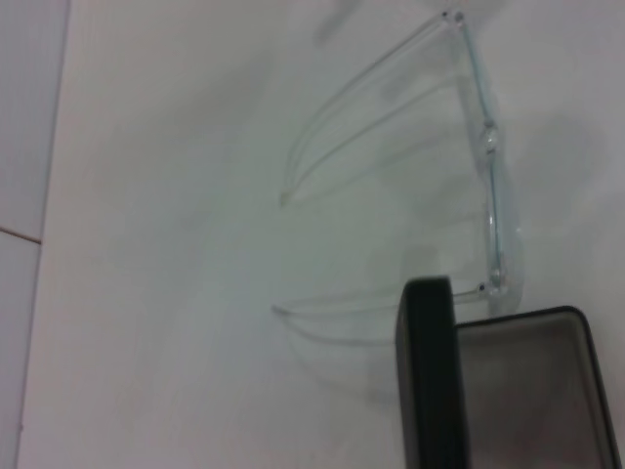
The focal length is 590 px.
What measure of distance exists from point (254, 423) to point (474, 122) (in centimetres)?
20.3

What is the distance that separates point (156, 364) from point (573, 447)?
24.6 centimetres

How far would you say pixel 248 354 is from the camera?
1.144 ft

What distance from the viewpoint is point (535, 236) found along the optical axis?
28.3 cm

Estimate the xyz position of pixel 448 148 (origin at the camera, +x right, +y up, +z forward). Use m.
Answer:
(0.077, 0.048, 0.322)

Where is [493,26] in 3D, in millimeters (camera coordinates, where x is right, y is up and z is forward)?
(103, 116, 331)

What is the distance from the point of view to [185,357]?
37.3cm

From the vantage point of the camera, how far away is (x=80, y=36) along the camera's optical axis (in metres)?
0.561

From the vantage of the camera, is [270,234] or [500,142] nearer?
[500,142]

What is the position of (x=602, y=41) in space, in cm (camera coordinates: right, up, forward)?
(14.6, 9.6, 29.6)

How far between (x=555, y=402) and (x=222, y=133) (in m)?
0.274

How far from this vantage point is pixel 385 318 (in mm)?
310

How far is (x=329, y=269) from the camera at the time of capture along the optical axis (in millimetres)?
338

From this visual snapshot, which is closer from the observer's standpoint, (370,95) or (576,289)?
(576,289)

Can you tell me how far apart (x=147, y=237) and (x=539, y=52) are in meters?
0.278

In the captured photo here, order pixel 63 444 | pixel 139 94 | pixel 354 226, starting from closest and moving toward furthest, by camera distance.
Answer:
1. pixel 354 226
2. pixel 63 444
3. pixel 139 94

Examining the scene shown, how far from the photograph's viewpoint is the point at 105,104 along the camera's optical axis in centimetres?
50.7

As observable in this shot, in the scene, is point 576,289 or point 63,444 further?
point 63,444

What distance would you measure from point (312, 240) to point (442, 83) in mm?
115

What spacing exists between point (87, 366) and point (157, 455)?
0.093m

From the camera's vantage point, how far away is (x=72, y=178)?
0.497m

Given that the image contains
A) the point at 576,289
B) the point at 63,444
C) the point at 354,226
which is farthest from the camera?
the point at 63,444

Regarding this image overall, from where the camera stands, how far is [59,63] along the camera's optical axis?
534 mm
